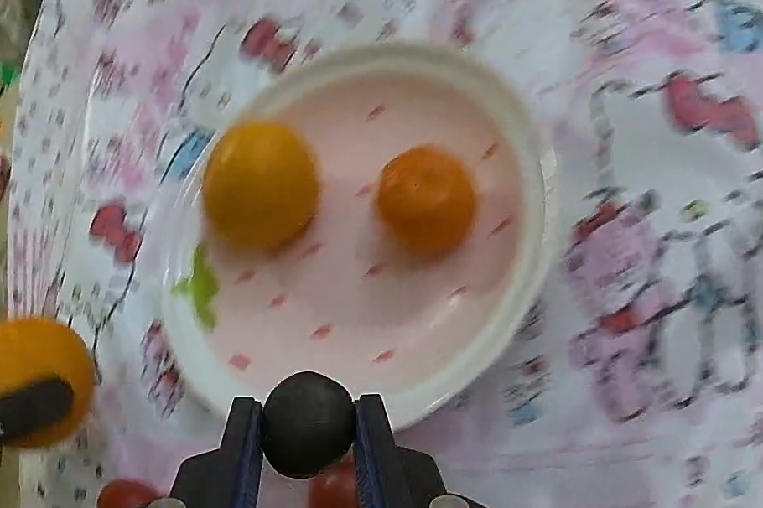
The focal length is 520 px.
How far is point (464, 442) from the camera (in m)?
0.179
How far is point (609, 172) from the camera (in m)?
0.180
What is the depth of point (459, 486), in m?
0.175
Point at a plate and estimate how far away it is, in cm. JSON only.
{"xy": [525, 261], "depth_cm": 17.5}
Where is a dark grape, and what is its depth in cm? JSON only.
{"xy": [309, 424], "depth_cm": 11.2}
